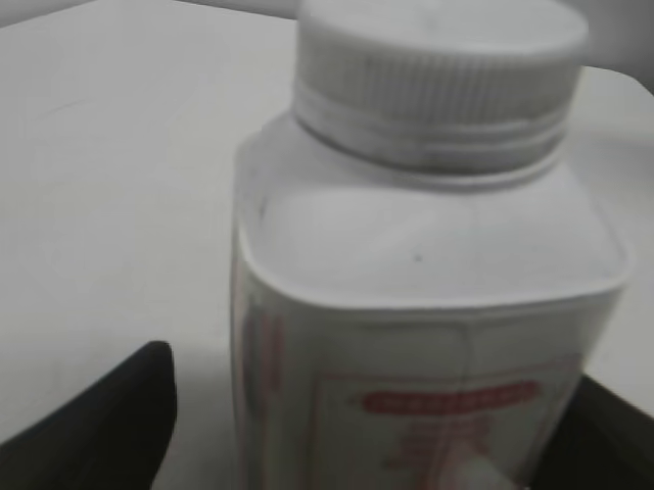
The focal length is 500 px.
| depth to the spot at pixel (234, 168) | 0.28 meters |
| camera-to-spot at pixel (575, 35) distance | 0.52 meters |
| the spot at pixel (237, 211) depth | 0.24 meters |
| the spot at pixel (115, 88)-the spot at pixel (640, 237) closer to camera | the spot at pixel (640, 237) |
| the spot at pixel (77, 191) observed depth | 0.24 meters |
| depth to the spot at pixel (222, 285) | 0.20 meters |
